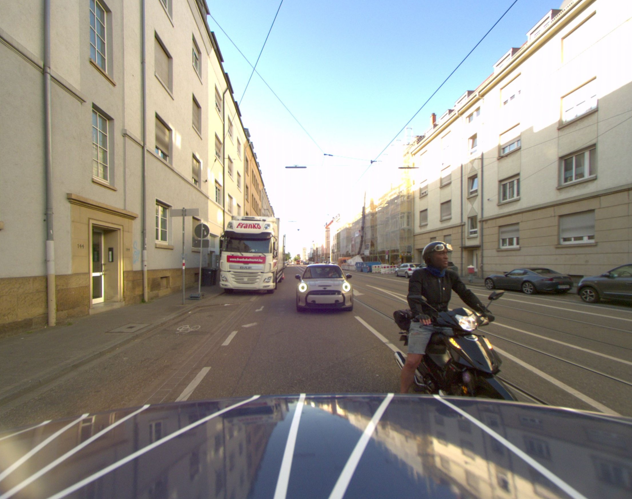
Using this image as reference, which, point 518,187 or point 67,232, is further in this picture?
point 518,187

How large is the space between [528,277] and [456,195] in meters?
13.3

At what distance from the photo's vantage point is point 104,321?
21.0 ft

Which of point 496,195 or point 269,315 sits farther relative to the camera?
point 496,195

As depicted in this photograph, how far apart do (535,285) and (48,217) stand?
17163 mm

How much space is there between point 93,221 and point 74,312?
7.81 feet

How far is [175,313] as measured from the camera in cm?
762

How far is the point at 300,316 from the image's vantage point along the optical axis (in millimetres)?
7685

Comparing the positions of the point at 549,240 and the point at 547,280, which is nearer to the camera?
the point at 547,280

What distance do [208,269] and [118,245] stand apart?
7484 millimetres

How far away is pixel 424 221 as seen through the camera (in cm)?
3015

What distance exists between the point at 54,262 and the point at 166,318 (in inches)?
108

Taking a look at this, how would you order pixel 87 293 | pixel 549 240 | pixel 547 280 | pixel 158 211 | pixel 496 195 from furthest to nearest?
1. pixel 496 195
2. pixel 549 240
3. pixel 547 280
4. pixel 158 211
5. pixel 87 293

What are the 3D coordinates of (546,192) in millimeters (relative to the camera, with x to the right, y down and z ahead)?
(13260, -3239, 16005)

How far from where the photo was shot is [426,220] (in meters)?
29.6

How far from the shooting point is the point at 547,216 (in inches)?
625

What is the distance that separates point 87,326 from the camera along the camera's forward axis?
584 cm

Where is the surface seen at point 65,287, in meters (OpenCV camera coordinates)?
(-5.82, 0.87, 5.69)

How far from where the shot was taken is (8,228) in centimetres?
456

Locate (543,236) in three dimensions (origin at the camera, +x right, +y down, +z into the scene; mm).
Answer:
(13223, -717, 16006)

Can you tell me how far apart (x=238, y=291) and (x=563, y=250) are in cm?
1728

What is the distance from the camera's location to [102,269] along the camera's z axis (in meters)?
7.39

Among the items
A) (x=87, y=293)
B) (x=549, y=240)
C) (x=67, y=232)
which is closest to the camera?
(x=67, y=232)
